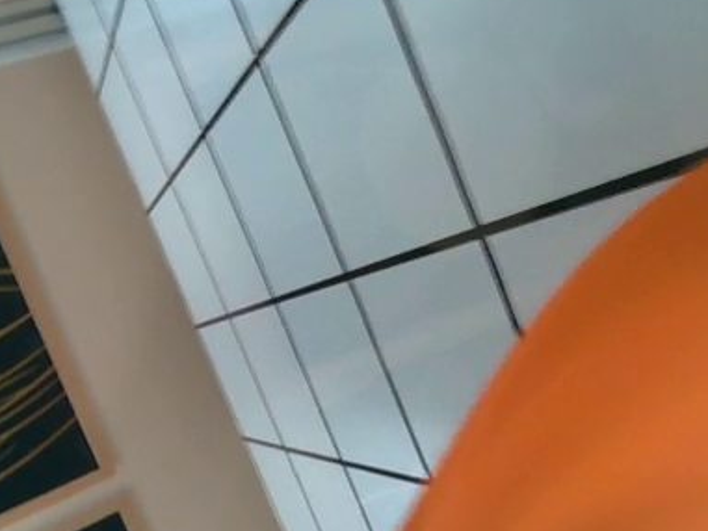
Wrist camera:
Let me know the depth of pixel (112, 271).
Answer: Approx. 0.672 meters.
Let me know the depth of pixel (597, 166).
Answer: Approx. 0.184 meters.
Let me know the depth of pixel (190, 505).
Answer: Approx. 0.667 meters.
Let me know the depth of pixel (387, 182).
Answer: Approx. 0.267 meters.
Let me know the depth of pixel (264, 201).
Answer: Approx. 0.370 meters.
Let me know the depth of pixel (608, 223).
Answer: Approx. 0.187 meters.
